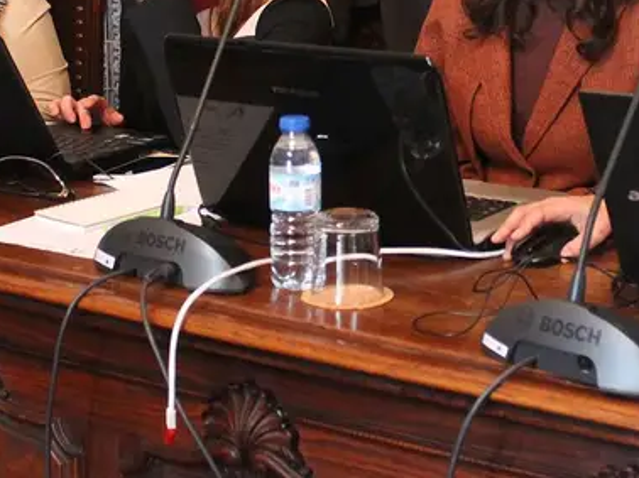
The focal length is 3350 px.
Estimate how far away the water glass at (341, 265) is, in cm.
346.2
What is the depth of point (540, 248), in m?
3.594
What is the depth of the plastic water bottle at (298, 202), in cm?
350.7
